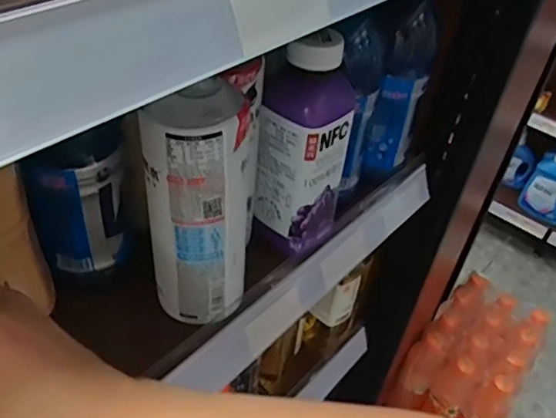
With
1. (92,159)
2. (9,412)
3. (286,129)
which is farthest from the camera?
(286,129)

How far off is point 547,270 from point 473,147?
1.720 meters

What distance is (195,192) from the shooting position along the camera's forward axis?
33.7cm

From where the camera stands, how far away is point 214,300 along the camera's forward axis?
40.5 centimetres

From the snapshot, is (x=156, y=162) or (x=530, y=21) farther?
(x=530, y=21)

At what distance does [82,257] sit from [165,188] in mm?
113

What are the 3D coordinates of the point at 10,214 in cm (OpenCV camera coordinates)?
(-16.0, 0.3, 33.6)

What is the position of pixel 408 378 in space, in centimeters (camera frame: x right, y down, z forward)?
(23.0, 29.8, 98.8)

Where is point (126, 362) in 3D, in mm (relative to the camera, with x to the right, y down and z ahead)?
(-125, 127, 465)

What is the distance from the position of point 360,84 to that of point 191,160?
0.195 m

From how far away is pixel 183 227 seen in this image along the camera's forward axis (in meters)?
0.356

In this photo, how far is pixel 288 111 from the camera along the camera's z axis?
0.405 meters

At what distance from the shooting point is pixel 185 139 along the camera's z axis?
12.30 inches

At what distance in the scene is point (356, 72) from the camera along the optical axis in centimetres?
45.3

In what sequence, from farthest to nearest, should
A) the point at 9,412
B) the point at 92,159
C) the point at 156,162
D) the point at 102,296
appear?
1. the point at 102,296
2. the point at 92,159
3. the point at 156,162
4. the point at 9,412

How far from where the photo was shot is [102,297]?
0.457m

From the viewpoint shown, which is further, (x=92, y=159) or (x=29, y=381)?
(x=92, y=159)

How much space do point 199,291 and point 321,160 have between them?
0.134 metres

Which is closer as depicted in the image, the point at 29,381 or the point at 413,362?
the point at 29,381

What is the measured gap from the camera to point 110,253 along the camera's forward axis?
1.371 feet

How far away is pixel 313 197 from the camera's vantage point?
0.449 meters

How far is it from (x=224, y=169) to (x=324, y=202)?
0.152 m

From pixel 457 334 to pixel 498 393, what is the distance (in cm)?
11.1
